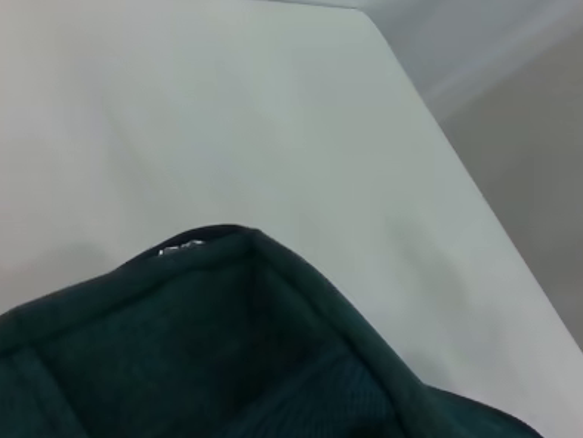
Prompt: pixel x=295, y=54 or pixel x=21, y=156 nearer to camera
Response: pixel x=21, y=156

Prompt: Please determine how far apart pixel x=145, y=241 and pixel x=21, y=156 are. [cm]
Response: 8.0 cm

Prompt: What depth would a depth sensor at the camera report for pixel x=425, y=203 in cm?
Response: 78.3 cm

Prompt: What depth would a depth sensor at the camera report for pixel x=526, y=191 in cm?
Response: 153.5 cm

